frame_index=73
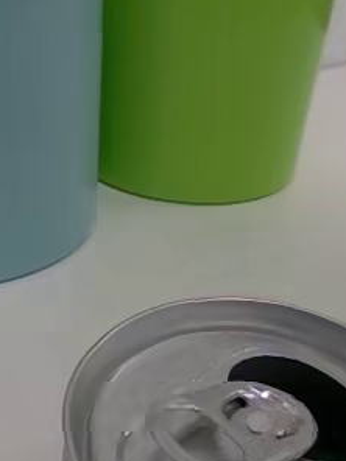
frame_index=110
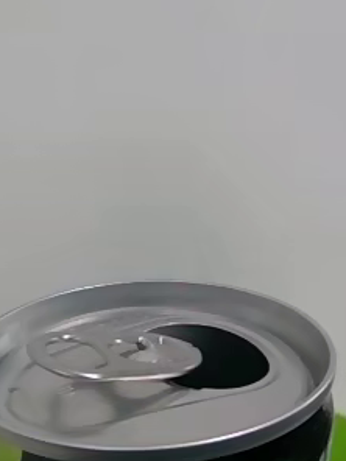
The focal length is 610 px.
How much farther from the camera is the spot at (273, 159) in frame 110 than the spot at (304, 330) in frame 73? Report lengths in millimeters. 447 mm
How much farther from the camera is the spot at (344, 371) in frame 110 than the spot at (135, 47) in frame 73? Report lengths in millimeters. 323 mm
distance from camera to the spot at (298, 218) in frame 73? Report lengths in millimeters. 367 mm
